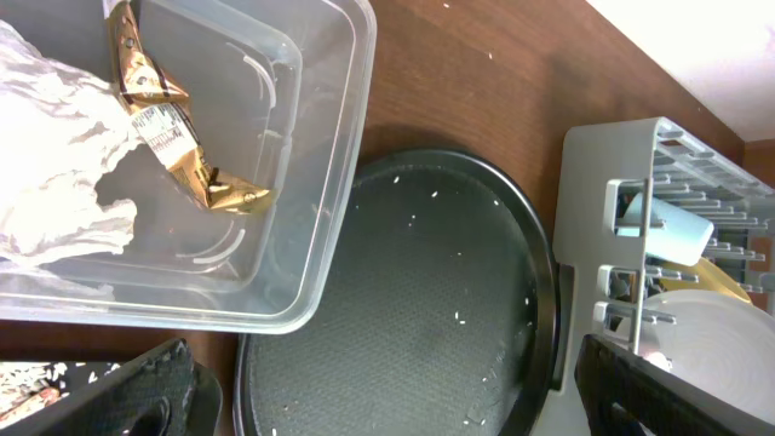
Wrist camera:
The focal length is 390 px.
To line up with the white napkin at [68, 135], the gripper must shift left.
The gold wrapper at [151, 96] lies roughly 8.1 inches from the fingertips.
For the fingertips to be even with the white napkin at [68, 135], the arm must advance 5.1 inches.
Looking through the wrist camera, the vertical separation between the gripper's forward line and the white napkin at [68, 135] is 0.9 inches up.
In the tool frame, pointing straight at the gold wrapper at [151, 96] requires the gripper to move up.
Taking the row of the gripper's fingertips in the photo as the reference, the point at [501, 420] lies below it.
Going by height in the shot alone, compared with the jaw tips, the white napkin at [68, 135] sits higher.
